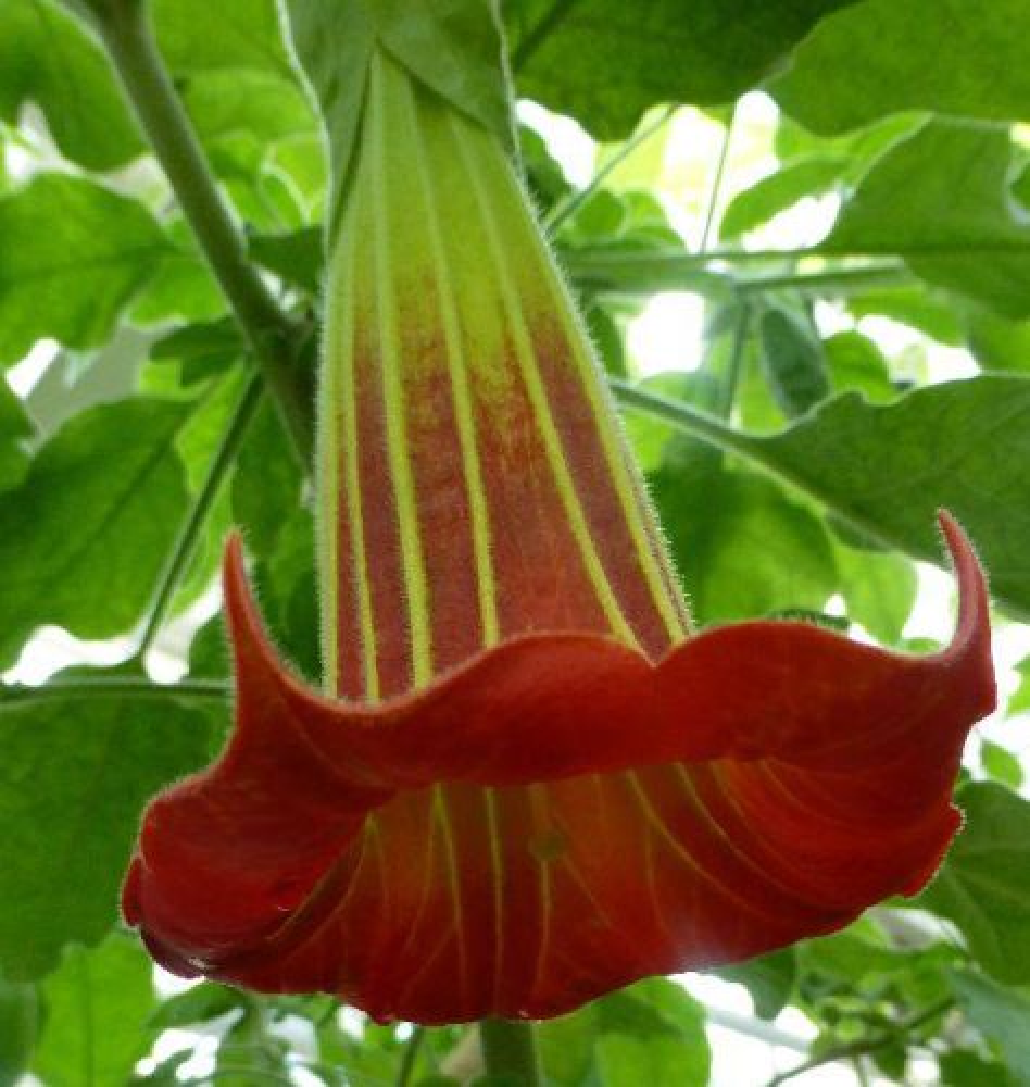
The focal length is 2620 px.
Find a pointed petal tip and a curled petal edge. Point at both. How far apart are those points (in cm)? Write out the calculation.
Pointed petal tip: pixel (970, 611), depth ≈ 29.4 cm
Curled petal edge: pixel (629, 696), depth ≈ 28.7 cm
Gap in the image plane ≈ 4.0 cm
Depth gap = 29.4 − 28.7 = 0.7 cm
Total distance = √(gap in the image plane² + depth gap²) = √(4.0² + 0.7²) = 4.1 cm
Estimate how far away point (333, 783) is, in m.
0.299
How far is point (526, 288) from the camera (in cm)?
37.0
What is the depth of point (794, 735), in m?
0.296
